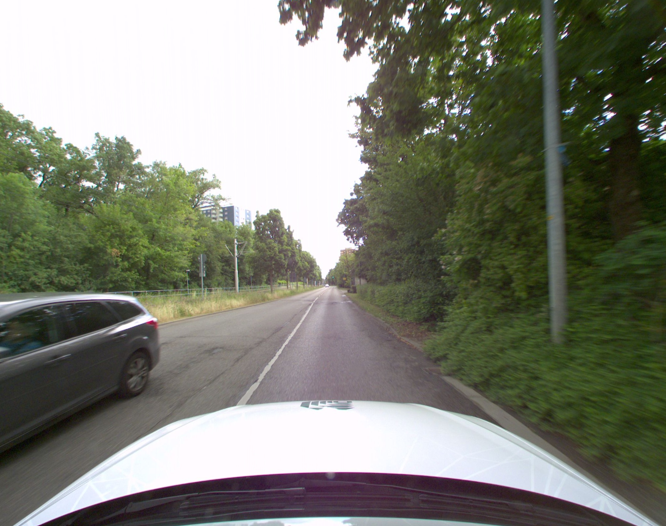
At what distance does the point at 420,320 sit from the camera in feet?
33.2

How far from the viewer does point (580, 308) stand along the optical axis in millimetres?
3963

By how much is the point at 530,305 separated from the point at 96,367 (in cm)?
623

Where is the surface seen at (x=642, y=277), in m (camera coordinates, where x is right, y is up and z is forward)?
(2.88, -0.14, 3.04)

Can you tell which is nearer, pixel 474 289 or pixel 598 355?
pixel 598 355

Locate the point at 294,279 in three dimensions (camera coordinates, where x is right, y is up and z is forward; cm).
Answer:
(-698, -285, 5515)

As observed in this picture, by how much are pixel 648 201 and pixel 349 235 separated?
24830mm

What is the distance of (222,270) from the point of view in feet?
205

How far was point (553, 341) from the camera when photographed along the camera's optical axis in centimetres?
399

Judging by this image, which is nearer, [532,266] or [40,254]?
[532,266]

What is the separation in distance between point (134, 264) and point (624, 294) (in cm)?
3938

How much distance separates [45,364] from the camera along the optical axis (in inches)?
113

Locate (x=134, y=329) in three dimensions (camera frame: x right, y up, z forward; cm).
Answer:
(-288, -95, 440)

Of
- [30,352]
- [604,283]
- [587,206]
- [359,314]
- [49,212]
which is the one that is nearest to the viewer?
[30,352]

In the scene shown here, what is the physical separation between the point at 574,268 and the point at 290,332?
7421 mm

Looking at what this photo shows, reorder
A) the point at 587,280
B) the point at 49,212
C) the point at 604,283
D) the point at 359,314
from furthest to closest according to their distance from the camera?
the point at 49,212
the point at 359,314
the point at 587,280
the point at 604,283

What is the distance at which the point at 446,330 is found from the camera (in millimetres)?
6814

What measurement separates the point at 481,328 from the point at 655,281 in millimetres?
2326

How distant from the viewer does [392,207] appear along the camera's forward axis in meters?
11.7

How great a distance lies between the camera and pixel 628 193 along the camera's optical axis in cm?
498

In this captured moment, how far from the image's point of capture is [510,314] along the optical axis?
5241 mm

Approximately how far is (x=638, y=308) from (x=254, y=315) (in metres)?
14.2

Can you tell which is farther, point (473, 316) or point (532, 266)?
point (473, 316)
